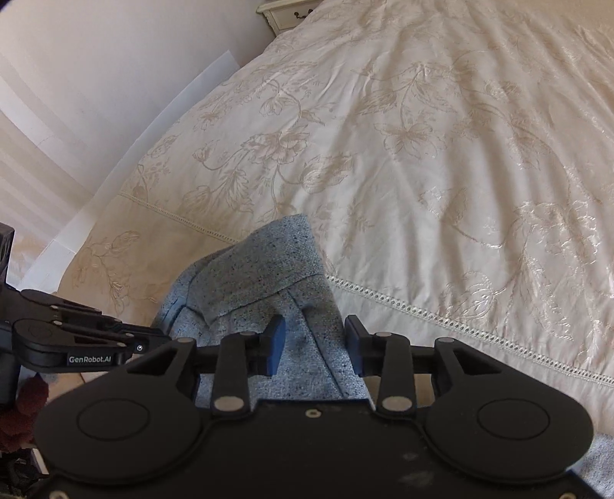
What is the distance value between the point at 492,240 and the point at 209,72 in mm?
1396

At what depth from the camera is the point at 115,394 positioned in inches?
1.97

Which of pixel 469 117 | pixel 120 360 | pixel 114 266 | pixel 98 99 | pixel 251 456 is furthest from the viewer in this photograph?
pixel 98 99

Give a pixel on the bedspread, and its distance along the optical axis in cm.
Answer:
[422, 153], 25.8 cm

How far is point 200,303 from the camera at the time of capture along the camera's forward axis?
0.184 meters

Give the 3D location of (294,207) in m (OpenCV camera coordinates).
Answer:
(-0.019, -0.046, 0.279)

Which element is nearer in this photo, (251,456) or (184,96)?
(251,456)

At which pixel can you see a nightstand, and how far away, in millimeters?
[288, 14], 1136 millimeters

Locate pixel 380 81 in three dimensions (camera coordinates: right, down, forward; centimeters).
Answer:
(9.0, -23.4, 33.0)

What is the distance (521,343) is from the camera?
161 mm

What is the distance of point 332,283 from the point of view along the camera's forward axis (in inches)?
9.17

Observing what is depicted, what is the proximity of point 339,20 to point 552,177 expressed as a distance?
596 mm

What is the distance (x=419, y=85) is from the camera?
12.01 inches

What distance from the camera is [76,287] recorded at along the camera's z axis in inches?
13.55

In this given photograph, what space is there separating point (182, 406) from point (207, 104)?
1.751 ft

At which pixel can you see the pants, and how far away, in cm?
[268,276], 15.5 cm

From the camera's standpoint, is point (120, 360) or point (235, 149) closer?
point (120, 360)

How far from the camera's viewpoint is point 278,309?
151 mm

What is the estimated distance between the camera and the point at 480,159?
0.766 ft

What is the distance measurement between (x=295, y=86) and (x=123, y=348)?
401 millimetres
